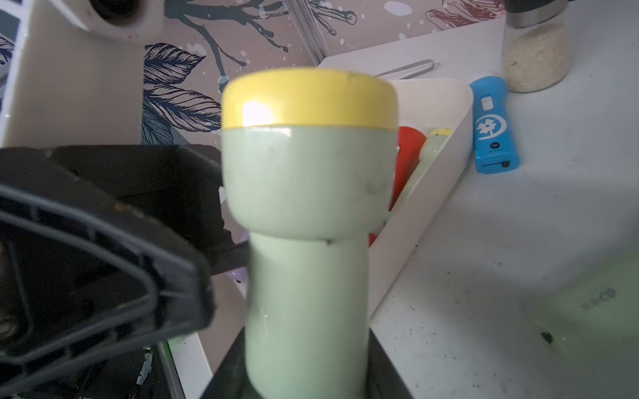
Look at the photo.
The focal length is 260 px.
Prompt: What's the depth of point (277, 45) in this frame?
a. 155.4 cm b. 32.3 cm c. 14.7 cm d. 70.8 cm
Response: d

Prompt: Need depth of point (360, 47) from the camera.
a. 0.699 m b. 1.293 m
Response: a

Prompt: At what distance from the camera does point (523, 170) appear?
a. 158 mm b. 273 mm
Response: b

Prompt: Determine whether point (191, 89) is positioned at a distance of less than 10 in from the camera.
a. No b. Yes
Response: a

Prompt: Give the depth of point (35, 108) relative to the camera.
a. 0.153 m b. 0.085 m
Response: b

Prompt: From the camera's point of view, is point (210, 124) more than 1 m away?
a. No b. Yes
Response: a

